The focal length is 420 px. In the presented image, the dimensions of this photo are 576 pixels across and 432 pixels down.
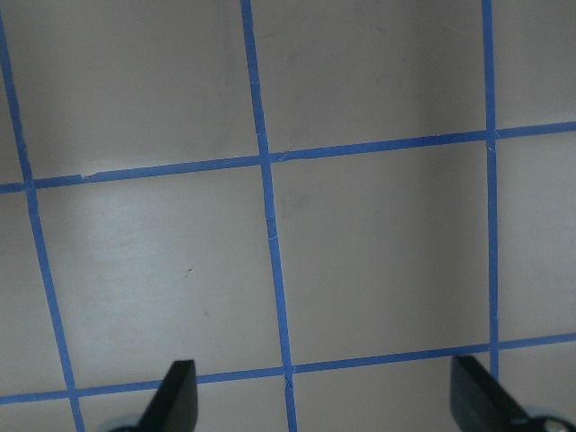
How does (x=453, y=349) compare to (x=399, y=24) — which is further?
(x=453, y=349)

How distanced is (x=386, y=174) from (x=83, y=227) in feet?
1.061

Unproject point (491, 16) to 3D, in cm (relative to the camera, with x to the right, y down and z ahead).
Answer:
(20.1, -19.9, 41.5)

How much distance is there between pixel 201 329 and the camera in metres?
0.463

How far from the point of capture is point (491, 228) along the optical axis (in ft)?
1.483

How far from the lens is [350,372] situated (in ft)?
1.565

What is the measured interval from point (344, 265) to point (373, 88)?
0.187m

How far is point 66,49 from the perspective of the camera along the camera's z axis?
41.0 cm

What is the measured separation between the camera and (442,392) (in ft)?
1.589

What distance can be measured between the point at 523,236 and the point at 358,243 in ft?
0.591

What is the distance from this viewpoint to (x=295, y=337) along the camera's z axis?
0.468m

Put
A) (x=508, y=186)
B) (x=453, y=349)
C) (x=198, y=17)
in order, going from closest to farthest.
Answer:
(x=198, y=17)
(x=508, y=186)
(x=453, y=349)

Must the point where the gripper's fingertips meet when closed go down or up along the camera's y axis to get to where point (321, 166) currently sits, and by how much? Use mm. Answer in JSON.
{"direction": "up", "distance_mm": 109}

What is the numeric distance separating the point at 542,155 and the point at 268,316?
1.112 ft

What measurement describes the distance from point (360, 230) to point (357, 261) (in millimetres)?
34

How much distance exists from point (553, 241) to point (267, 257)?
0.313 meters

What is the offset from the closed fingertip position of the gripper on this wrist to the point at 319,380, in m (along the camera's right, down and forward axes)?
(0.021, 0.130, 0.318)

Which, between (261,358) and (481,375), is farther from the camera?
(261,358)

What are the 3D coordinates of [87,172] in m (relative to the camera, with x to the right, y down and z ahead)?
(-0.208, -0.045, 0.430)

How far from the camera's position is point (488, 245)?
1.494ft

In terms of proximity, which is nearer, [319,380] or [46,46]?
[46,46]

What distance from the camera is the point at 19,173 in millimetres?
429

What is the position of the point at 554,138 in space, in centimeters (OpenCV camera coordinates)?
(27.8, -8.2, 43.7)

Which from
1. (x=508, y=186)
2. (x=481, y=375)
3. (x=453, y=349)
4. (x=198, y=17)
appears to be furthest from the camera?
(x=453, y=349)

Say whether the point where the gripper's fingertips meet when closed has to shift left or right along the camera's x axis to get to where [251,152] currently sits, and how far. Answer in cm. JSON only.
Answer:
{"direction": "left", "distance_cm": 5.1}

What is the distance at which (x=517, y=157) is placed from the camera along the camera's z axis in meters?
0.440

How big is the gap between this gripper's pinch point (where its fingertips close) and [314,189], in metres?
0.293
